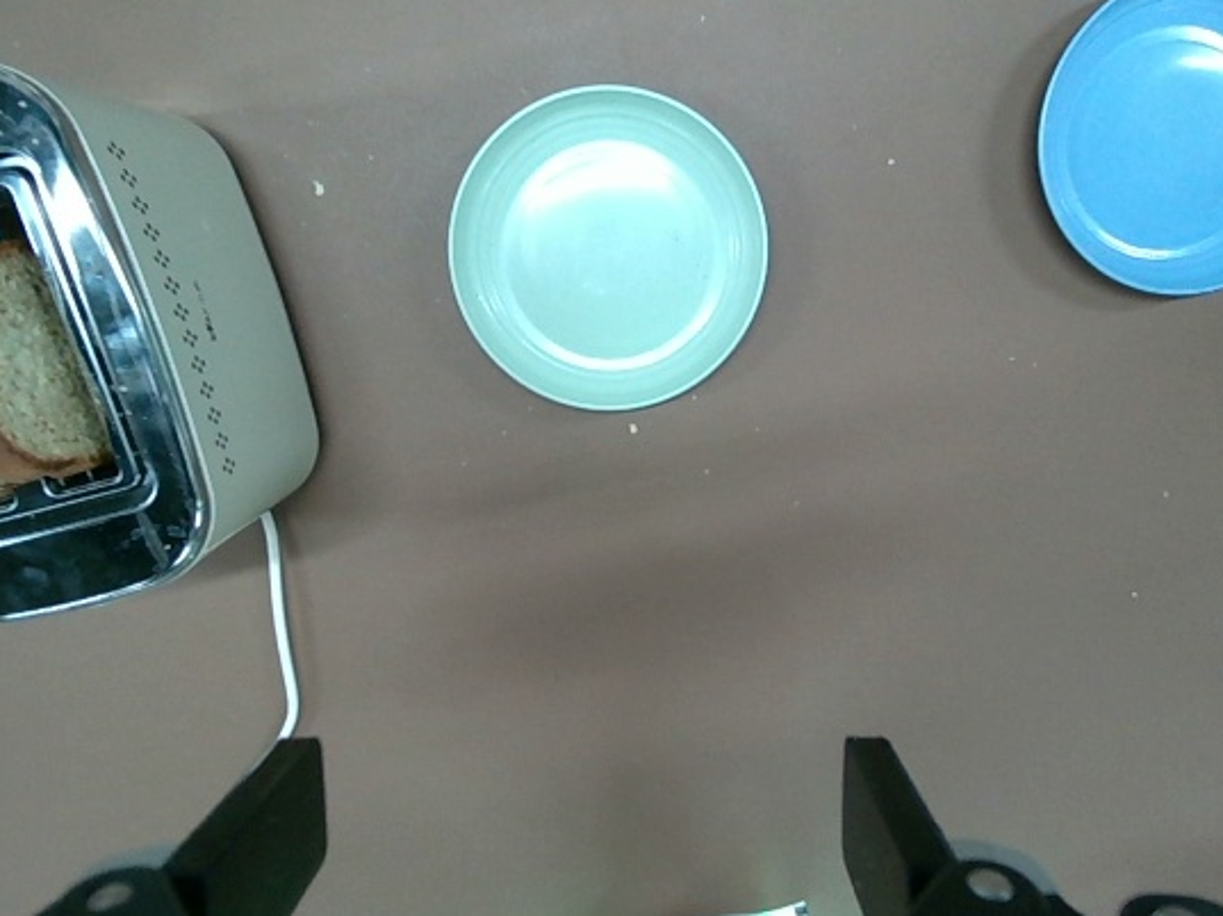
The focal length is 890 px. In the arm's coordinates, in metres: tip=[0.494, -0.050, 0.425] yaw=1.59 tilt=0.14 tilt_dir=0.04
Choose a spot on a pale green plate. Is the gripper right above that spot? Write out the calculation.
Pale green plate: at (606, 235)
Where the gripper would land: (624, 373)
Gap right in the picture ≈ -0.009 m
Gap up in the picture ≈ 0.088 m
Picture right, in the arm's axes = (cos(yaw), sin(yaw)) = (cos(1.59), sin(1.59)) = (-0.019, 1.000)
Picture up, in the arm's axes = (-sin(yaw), cos(yaw)) = (-1.000, -0.019)
Move = gap right · picture right + gap up · picture up = -0.009 · (-0.019, 1.000) + 0.088 · (-1.000, -0.019) = (-0.088, -0.011) m
Goal = tip + move = (0.494, -0.050) + (-0.088, -0.011) = (0.406, -0.061) m
Length of the move = √((-0.088)² + (-0.011)²) = 0.089 m
Lined up (within 0.02 m)? 0.089 ≥ 0.02, so no
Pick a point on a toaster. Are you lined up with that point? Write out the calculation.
Toaster: at (126, 201)
Where the gripper would land: (624, 373)
Gap right in the picture ≈ -0.228 m
Gap up in the picture ≈ 0.112 m
Picture right, in the arm's axes = (cos(yaw), sin(yaw)) = (cos(1.59), sin(1.59)) = (-0.019, 1.000)
Picture up, in the arm's axes = (-sin(yaw), cos(yaw)) = (-1.000, -0.019)
Move = gap right · picture right + gap up · picture up = -0.228 · (-0.019, 1.000) + 0.112 · (-1.000, -0.019) = (-0.108, -0.230) m
Goal = tip + move = (0.494, -0.050) + (-0.108, -0.230) = (0.386, -0.280) m
Length of the move = √((-0.108)² + (-0.230)²) = 0.254 m
Lined up (within 0.02 m)? 0.254 ≥ 0.02, so no
